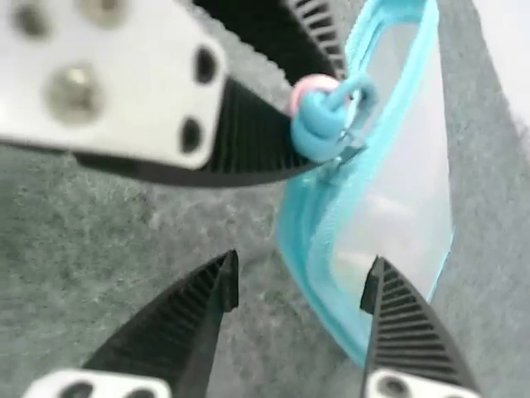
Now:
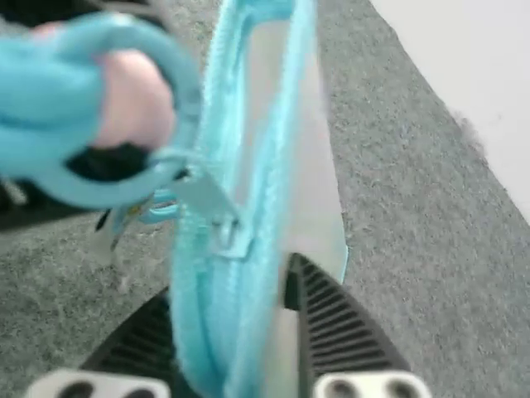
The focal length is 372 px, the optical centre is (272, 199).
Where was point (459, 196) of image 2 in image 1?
[496, 203]
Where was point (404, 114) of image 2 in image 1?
[465, 103]
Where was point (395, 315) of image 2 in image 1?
hidden
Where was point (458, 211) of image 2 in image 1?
[492, 217]
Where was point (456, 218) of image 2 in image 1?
[488, 224]
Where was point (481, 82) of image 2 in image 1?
out of view
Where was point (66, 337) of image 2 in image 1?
[82, 256]
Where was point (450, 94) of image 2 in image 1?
[517, 94]
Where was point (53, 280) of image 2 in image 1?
[77, 194]
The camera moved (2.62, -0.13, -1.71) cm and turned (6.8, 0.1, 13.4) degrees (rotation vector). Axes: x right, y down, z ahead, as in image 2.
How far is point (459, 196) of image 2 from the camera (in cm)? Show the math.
In image 1: (496, 203)
Lens distortion: small
Without the rotation = (496, 203) rotated by (-6.8, -0.1, -13.4) degrees = (495, 195)
Parallax in x = 495 - 459 = 36 px
Pixels from centre = 495 - 272 = 223 px
Depth = (focal length × move right - pixels from centre × move ahead) / parallax = (372 × 2.62 - 223 × (-1.71)) / 36 = (974.64 - (-381.33)) / 36 = 1355.97 / 36 = 37.7 cm
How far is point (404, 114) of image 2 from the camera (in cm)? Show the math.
In image 1: (465, 103)
Lens distortion: small
Without the rotation = (465, 103) rotated by (-6.8, -0.1, -13.4) degrees = (437, 108)
Parallax in x = 437 - 404 = 33 px
Pixels from centre = 437 - 272 = 165 px
Depth = (focal length × move right - pixels from centre × move ahead) / parallax = (372 × 2.62 - 165 × (-1.71)) / 33 = (974.64 - (-282.15)) / 33 = 1256.79 / 33 = 38.1 cm
